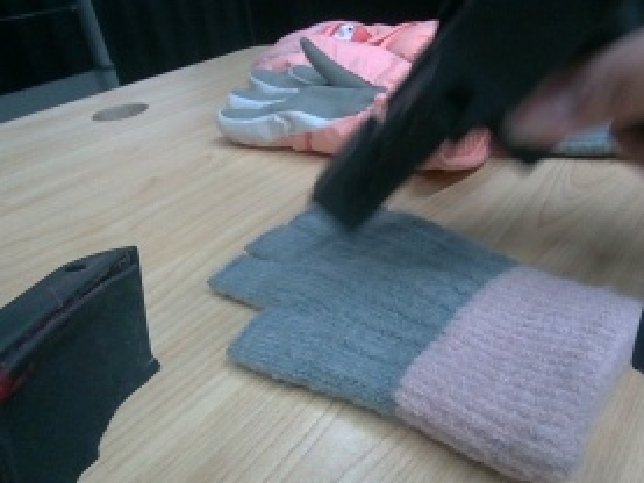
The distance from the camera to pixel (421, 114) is 0.147 m.
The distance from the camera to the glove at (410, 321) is 0.176 m.
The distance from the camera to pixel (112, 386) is 0.083 m.
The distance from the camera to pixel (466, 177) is 0.290 m.
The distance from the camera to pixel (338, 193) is 0.192 m.
